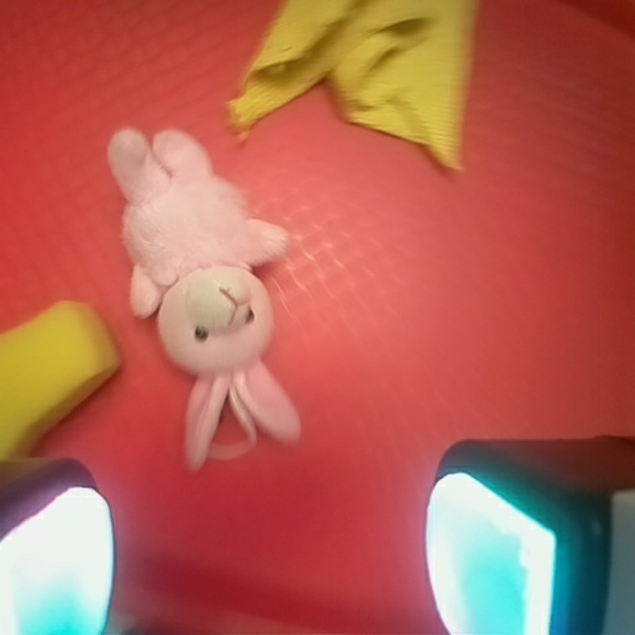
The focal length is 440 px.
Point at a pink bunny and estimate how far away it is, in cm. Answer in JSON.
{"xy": [192, 241], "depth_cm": 13.3}
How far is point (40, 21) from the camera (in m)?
0.168
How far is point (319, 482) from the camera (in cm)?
16.1
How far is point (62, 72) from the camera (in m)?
0.167
